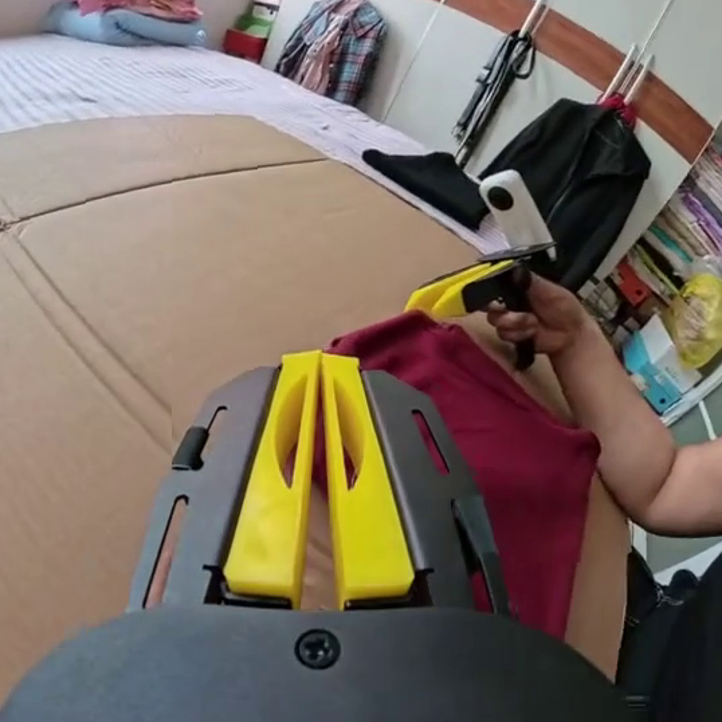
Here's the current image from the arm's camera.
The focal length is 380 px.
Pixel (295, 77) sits 2.3 metres from the camera.
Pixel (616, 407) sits 0.5 metres from the camera.
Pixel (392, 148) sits 1.3 metres from the camera.
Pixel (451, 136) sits 2.3 metres from the camera.
